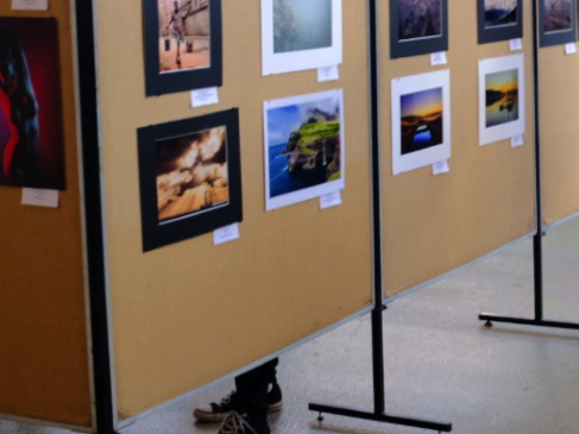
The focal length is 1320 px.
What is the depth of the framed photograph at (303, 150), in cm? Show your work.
Endpoints: (303, 95), (303, 201)
Real size: about 29.7 cm
Size in pixels = 201 - 95 = 106 px
Distance = focal length * real size / size in pixels = 1320 * 29.7 / 106 = 369.8 cm
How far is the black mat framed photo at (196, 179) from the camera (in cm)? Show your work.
Endpoints: (237, 109), (143, 251)
Real size: about 42.1 cm
Size in pixels = sqrt((237 - 143)^2 + (251 - 109)^2) = 170 px
Distance = focal length * real size / size in pixels = 1320 * 42.1 / 170 = 326.9 cm
